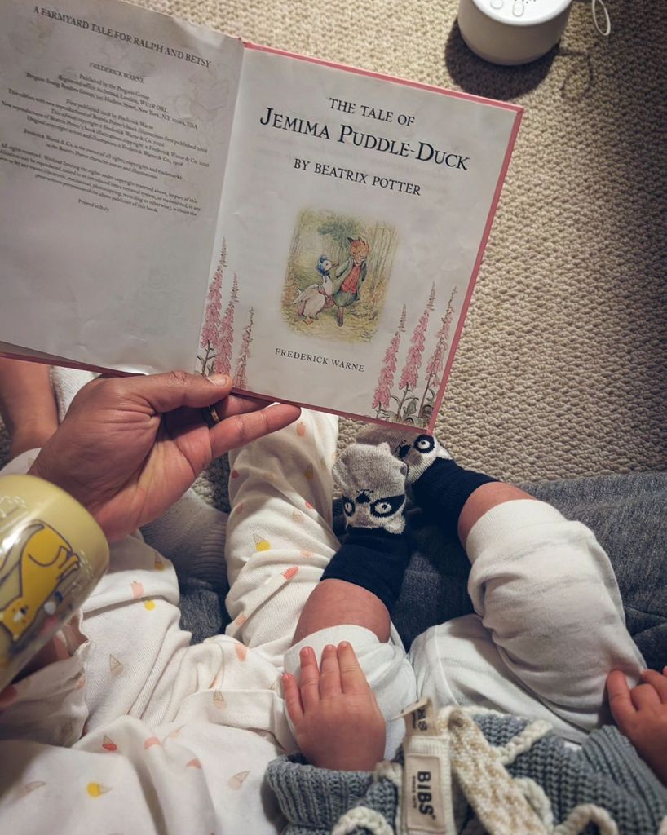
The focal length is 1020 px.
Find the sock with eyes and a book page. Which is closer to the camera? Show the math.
Sock with eyes: at (372, 522), depth ≈ 58.2 cm
Book page: at (351, 235), depth ≈ 49.1 cm
Comparison: 49.1 < 58.2
Answer: book page
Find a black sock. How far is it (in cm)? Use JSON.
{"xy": [373, 562], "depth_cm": 56.3}
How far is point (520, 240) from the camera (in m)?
0.67
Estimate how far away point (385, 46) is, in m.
0.68
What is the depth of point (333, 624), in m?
0.53
